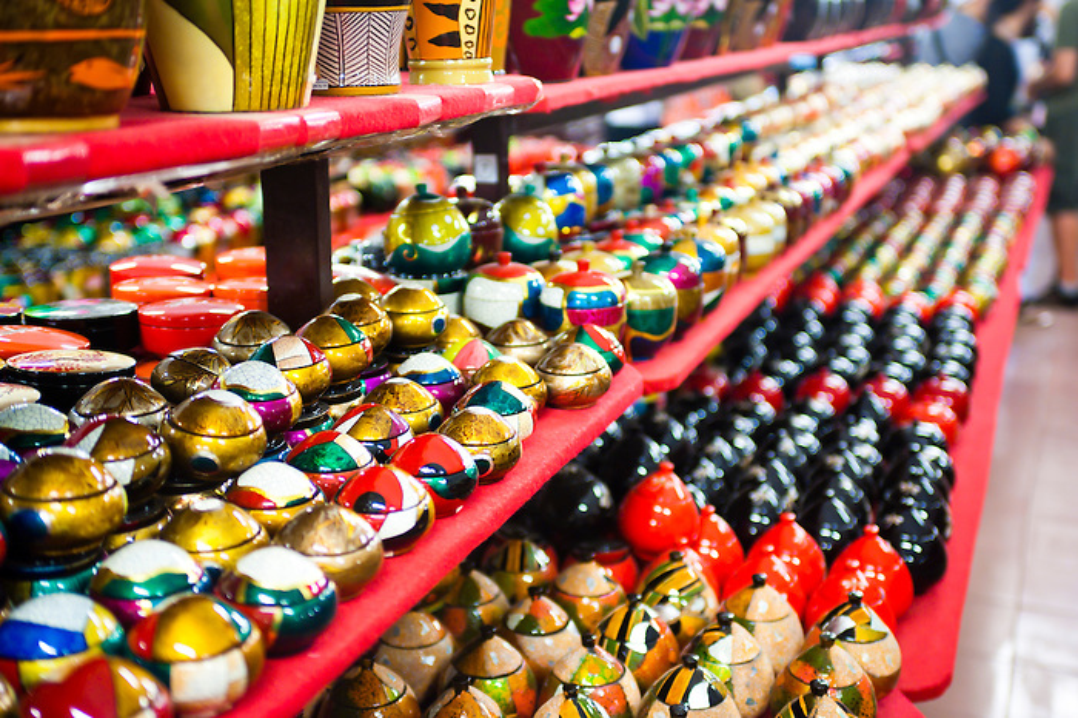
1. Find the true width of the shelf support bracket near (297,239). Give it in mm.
52
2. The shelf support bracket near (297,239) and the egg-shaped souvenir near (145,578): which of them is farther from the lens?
shelf support bracket
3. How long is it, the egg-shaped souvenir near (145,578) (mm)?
66
